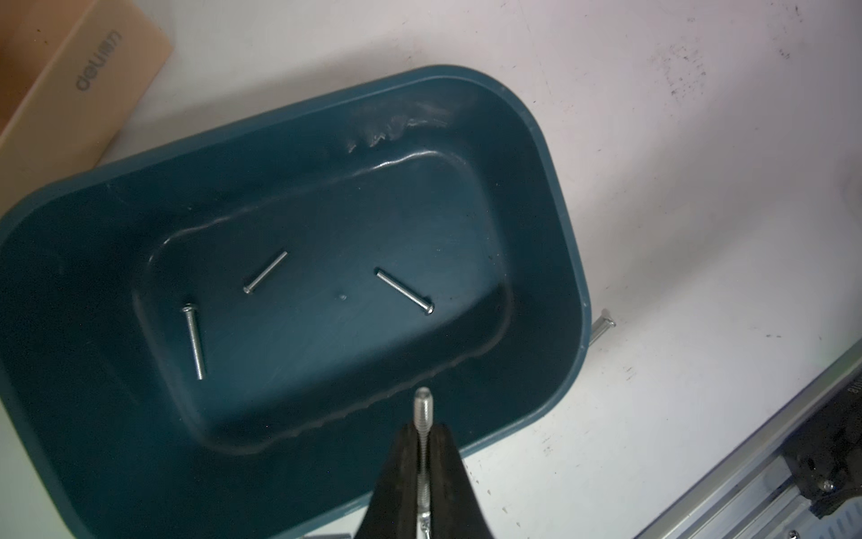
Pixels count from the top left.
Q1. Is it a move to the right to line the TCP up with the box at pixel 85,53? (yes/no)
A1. No

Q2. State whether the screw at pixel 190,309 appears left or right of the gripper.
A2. I'm going with left.

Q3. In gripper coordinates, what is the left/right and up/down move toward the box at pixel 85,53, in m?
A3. Move 0.151 m to the left and 0.107 m up.

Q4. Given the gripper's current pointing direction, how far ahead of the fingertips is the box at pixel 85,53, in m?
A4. Something like 0.097 m.

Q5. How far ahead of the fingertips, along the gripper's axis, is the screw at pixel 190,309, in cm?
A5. Still 8.7 cm.

